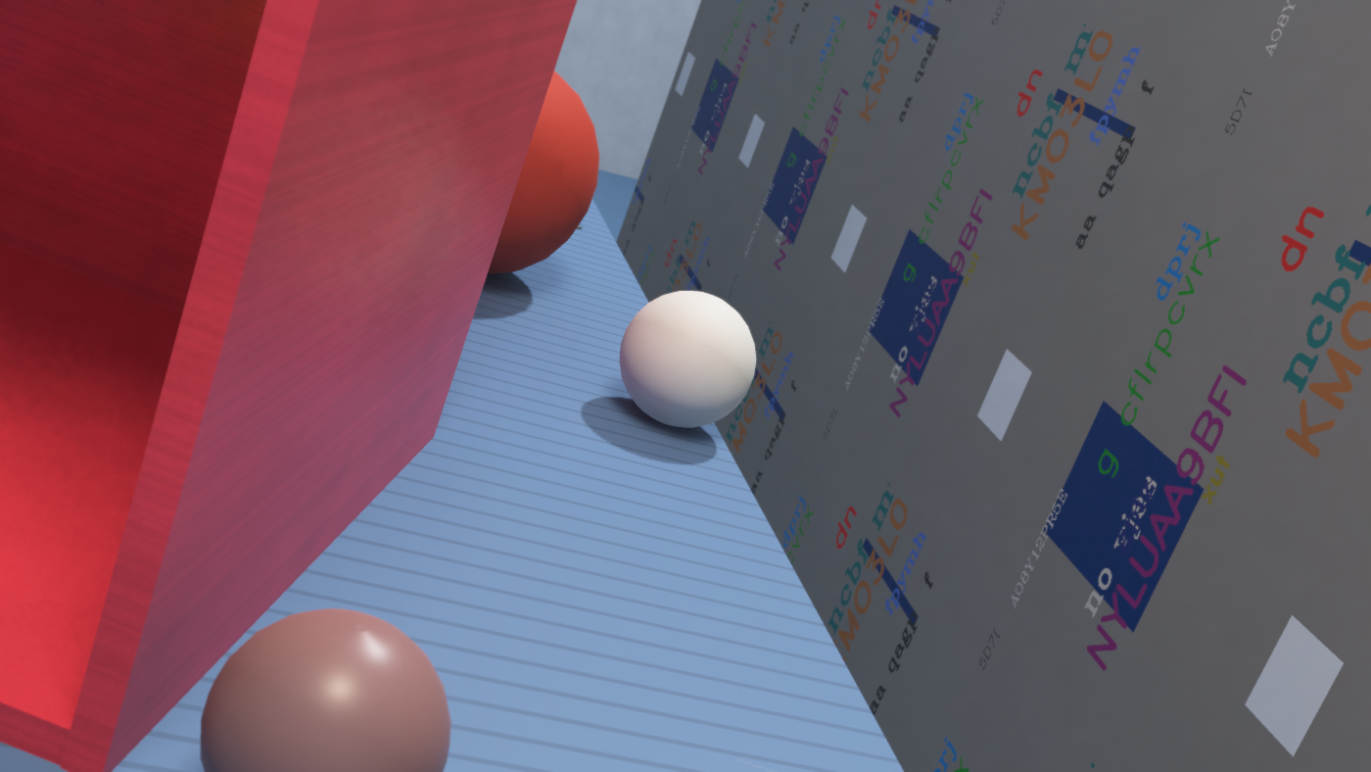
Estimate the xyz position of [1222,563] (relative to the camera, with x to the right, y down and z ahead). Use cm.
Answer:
(23.5, 7.8, 70.6)

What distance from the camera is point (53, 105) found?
1.294ft

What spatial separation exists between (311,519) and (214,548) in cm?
5.7

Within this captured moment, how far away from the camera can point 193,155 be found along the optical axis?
0.393 m

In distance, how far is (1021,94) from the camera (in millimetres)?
997

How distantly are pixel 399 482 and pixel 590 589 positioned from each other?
0.174 feet

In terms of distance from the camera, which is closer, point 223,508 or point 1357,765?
point 223,508

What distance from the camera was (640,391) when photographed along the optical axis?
46.0 centimetres

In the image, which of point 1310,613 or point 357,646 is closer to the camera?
point 357,646

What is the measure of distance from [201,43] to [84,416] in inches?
4.04

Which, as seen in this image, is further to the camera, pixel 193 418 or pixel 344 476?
pixel 344 476

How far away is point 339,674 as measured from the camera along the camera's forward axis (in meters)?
0.225

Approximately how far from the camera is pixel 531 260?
0.533 m

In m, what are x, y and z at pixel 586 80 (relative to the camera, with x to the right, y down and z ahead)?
(-0.232, -0.712, 3.776)

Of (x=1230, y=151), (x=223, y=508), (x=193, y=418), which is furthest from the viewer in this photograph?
(x=1230, y=151)

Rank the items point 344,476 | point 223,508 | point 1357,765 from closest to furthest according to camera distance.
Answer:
point 223,508 → point 344,476 → point 1357,765

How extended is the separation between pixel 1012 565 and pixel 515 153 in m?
0.565

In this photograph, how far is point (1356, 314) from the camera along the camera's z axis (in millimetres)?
666

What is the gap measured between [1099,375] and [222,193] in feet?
2.238

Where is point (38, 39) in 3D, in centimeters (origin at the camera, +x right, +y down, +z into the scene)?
(-15.6, -8.4, 39.0)

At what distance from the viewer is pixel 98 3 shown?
0.386m

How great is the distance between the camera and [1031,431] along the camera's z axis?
885 millimetres

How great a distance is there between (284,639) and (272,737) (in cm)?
1.5
